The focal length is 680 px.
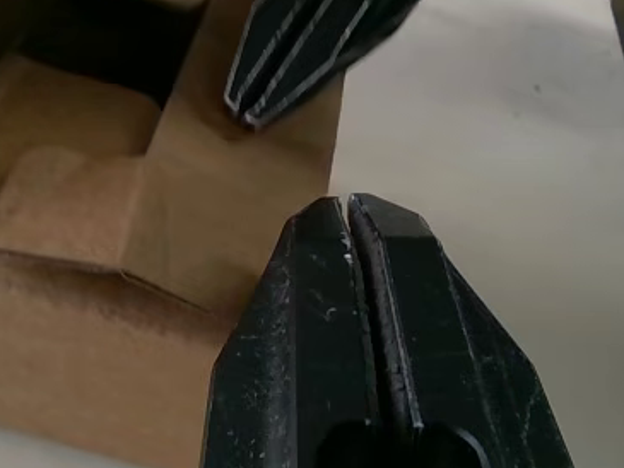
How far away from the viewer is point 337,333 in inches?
2.52

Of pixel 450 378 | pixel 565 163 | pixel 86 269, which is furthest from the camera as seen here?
pixel 565 163

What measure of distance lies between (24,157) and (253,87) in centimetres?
4.1

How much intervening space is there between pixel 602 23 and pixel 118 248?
344 millimetres

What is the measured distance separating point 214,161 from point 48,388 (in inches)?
2.08

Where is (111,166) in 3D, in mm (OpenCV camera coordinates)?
(-31, -11, 103)

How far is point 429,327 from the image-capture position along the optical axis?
0.07m

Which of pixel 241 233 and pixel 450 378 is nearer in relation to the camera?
pixel 450 378

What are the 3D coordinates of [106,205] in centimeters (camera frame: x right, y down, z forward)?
(-3.0, -0.4, 9.7)

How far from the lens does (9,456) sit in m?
0.14

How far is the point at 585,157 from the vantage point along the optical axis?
0.28 metres

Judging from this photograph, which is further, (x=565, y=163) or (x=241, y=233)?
(x=565, y=163)

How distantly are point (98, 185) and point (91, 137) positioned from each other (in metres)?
0.02

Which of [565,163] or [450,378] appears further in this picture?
[565,163]

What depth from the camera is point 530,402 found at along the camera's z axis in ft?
0.21

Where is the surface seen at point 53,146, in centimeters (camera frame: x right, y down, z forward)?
(-4.2, -1.5, 10.7)

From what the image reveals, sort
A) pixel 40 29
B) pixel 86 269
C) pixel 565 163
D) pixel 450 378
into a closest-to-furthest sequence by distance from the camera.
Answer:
pixel 450 378 → pixel 86 269 → pixel 40 29 → pixel 565 163

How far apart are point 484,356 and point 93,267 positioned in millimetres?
54

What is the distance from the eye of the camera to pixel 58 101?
0.11m

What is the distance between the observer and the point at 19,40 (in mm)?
126

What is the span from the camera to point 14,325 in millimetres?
105

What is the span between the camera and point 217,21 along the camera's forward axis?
0.13 meters
